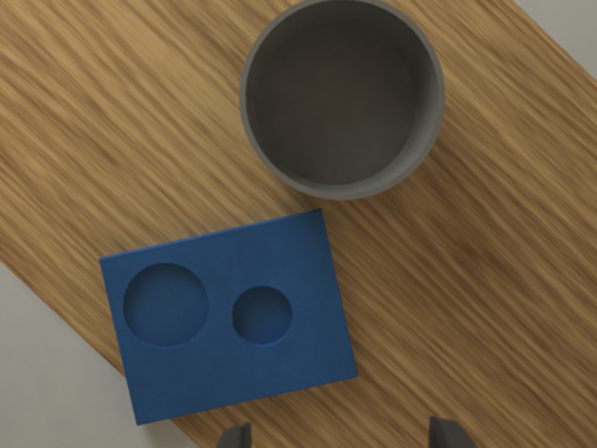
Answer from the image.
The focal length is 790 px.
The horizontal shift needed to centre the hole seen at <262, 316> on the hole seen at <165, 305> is 4 centimetres.
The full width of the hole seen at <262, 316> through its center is 3 centimetres.
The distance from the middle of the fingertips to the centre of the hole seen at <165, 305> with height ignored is 6 centimetres.
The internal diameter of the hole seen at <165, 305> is 4 centimetres.
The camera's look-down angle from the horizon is 86 deg.
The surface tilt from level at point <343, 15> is 84 deg.
